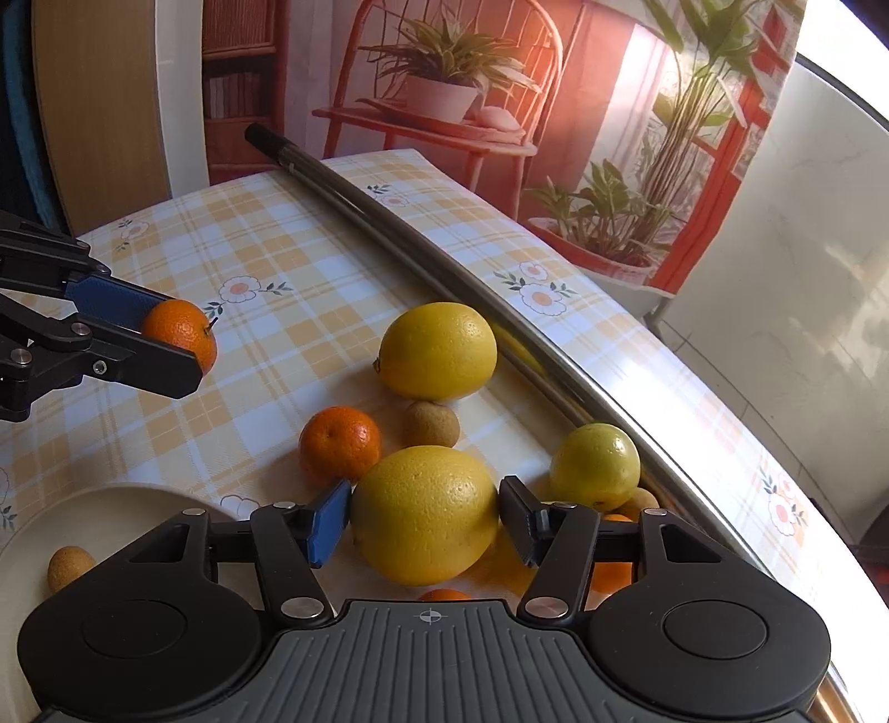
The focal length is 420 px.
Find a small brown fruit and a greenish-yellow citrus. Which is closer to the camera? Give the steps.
Small brown fruit: pixel (431, 424), depth ≈ 20.3 cm
Greenish-yellow citrus: pixel (595, 466), depth ≈ 18.2 cm
Compare the depths: 18.2 < 20.3
Closer: greenish-yellow citrus
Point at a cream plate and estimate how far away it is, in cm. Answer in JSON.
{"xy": [128, 504], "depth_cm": 14.7}
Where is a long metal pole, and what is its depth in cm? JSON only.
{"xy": [445, 261], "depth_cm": 28.4}
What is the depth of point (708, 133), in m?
0.60
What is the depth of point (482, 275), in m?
0.33
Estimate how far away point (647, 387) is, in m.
0.28
